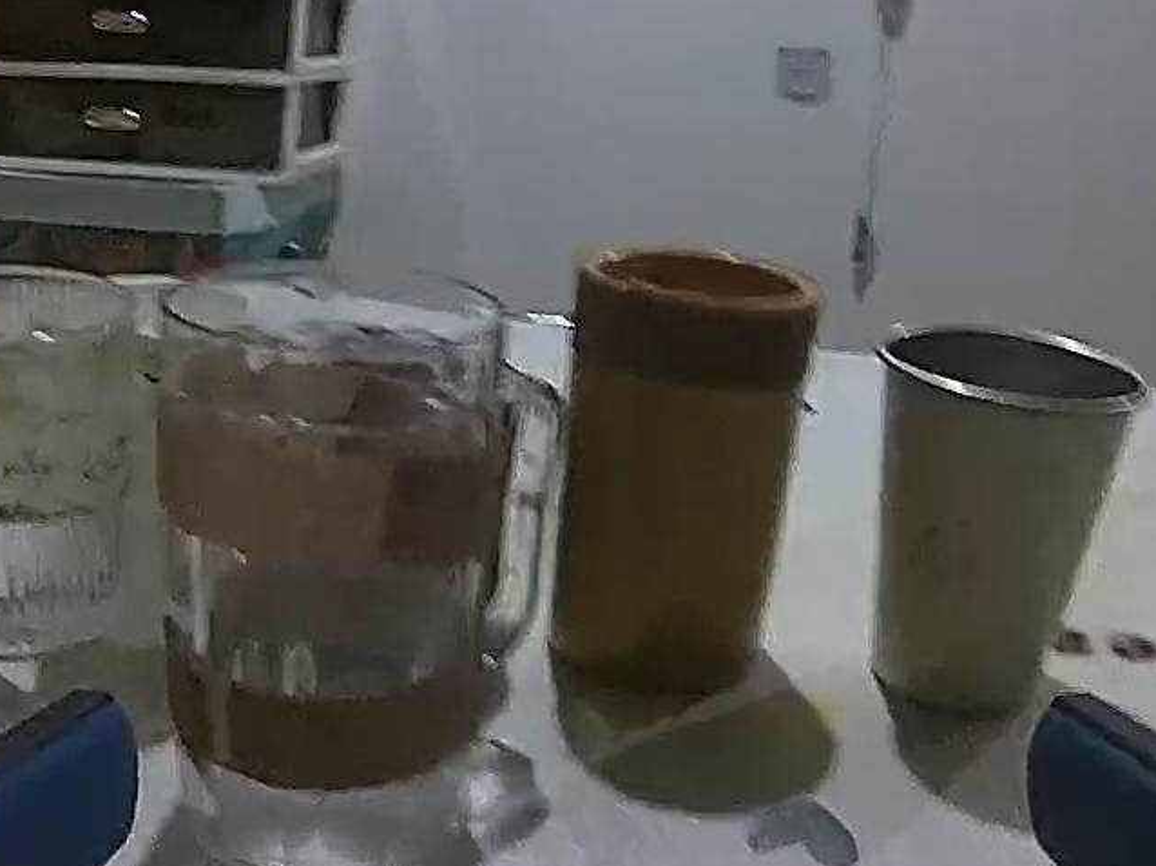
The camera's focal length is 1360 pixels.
<question>If the image were mirrored left-to-right, which side would the beige metal cup at (1002, 428) be on relative to the orange-brown cup at (691, 346), right or left?</question>
<answer>left</answer>
<question>If you counted objects on each side of the photo's vertical midline, which side's count, left or right, would include the beige metal cup at (1002, 428)?</question>
<answer>right</answer>
